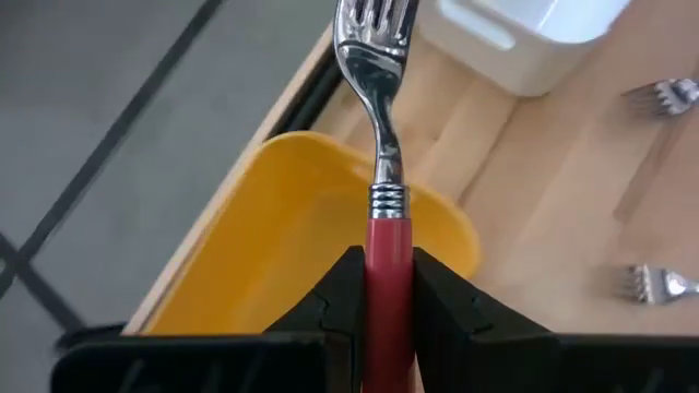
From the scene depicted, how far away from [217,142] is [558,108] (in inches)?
47.78

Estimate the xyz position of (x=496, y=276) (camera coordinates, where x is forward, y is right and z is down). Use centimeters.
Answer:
(25.0, 10.2, 5.5)

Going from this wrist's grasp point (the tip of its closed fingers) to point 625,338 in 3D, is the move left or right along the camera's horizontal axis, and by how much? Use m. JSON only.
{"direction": "right", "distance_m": 0.017}

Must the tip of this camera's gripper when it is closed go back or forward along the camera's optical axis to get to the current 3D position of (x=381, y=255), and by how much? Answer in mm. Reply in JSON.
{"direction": "back", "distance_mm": 23}

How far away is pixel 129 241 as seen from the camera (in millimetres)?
1273

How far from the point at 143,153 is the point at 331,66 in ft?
4.278

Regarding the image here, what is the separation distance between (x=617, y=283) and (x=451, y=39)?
0.206 metres

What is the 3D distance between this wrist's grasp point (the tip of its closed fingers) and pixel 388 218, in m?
0.026

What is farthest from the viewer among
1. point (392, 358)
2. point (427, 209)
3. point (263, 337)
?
point (427, 209)

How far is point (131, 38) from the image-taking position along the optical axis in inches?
57.11

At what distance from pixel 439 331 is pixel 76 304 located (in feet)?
5.259

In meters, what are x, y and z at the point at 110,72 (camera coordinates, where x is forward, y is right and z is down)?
(1.437, -0.993, -0.523)

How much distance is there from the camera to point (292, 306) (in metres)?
0.269

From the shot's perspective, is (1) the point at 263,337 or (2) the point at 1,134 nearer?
(1) the point at 263,337

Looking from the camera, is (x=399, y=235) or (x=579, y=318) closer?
(x=399, y=235)

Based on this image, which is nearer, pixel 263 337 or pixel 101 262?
pixel 263 337

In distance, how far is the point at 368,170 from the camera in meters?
0.209

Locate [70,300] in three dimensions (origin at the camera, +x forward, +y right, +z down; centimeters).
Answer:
(127.1, -102.6, 36.7)

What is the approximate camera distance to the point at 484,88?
0.277 metres

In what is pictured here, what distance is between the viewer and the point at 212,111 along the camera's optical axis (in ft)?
4.300

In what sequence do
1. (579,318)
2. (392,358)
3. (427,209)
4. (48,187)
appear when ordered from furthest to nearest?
(48,187)
(579,318)
(427,209)
(392,358)

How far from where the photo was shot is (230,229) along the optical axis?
0.227 m

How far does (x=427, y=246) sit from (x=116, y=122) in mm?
1558

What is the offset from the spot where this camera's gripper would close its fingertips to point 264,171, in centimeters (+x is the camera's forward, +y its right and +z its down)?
(11.3, -6.5, -3.7)

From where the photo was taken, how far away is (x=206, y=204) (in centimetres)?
124.4

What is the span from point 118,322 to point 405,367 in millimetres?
1456

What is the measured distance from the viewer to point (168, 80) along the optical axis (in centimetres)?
137.7
